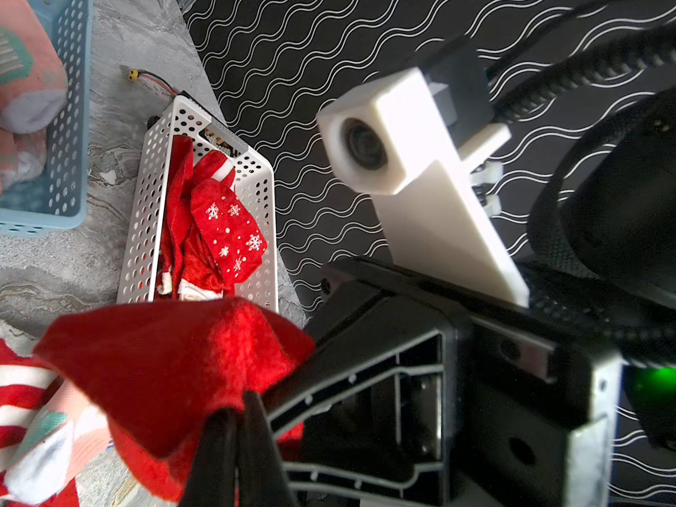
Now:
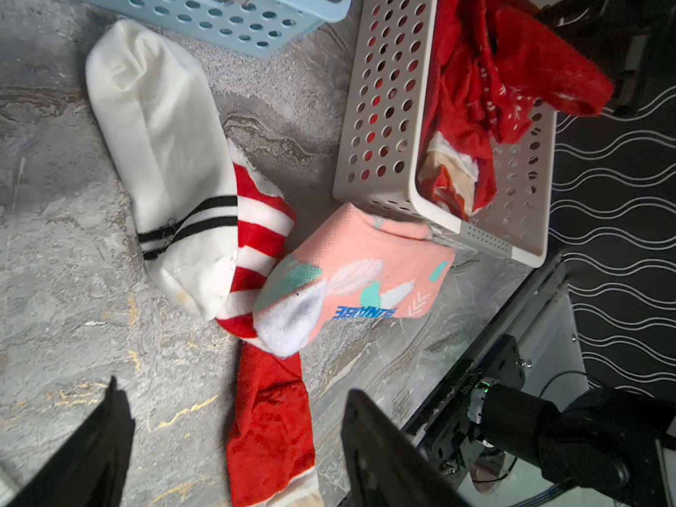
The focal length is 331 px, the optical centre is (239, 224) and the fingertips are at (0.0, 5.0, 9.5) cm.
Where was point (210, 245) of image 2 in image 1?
out of view
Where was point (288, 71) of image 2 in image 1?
[67, 242]
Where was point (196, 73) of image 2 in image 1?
out of view
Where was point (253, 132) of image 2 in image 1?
[29, 296]
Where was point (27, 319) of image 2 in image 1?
out of view
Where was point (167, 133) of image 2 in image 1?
out of view
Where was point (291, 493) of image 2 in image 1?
out of view
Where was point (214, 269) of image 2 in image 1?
out of view
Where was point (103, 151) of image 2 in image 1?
out of view
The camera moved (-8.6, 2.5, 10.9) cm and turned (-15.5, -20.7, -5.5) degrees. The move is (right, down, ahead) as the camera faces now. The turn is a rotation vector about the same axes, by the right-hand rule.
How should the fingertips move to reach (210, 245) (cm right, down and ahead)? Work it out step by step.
Match in image 1: out of view, so can't triangulate
Depth ≈ 18.5 cm
Right of the camera = (x − centre x) × depth / focal length = (210 − 239) × 18.5 / 331 = -1.6 cm
Down from the camera = (y − centre y) × depth / focal length = (245 − 224) × 18.5 / 331 = 1.2 cm
Offset = (right, down, depth) − fingertips = (-1.6, 1.2, 18.5) − (0.0, 5.0, 9.5) = (-1.6, -3.8, 9.0) cm
Would the fingertips close on that exact spot? no
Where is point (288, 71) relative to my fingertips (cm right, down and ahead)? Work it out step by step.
Match in image 1: (67, 242)
Lens distortion: small
Without the rotation = (67, 242) rotated by (15.5, 20.7, 5.5) degrees = (201, 144)
Parallax in x = 201 − 288 = -87 px
Pixels from centre = 201 − 239 = -38 px
Depth = (focal length × move right − pixels from centre × move ahead) / parallax = (331 × (-8.6) − (-38) × 10.9) / (-87) = (-2846.6 − (-414.2)) / (-87) = -2432.4 / (-87) = 28.0 cm
Right of the camera ≈ 4.1 cm
Down from the camera ≈ -12.1 cm
Offset = (right, down, depth) − fingertips = (4.1, -12.1, 28.0) − (0.0, 5.0, 9.5) = (4.1, -17.1, 18.5) cm
Would the fingertips close on that exact spot? no
